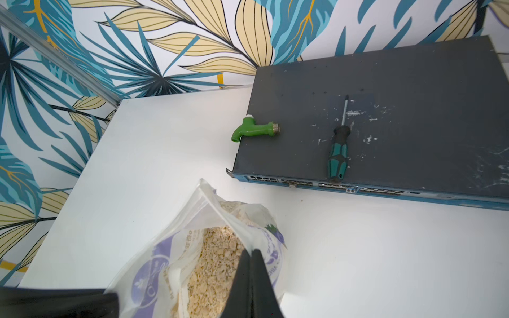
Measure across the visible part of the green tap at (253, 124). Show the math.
True span ≈ 4.3 cm
Edge pixels: (252, 115), (255, 135)
Apparent span = √((255 - 252)² + (135 - 115)²) = 20 px
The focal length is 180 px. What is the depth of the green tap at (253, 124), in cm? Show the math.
Depth = focal length × true span / apparent span = 180 × 4.3 / 20 = 38.7 cm
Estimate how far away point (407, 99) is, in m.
0.320
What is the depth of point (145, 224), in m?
0.442
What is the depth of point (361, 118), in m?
0.333
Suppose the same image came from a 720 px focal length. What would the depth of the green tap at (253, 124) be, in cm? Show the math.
Depth = focal length × true span / apparent span = 720 × 4.3 / 20 = 154.8 cm
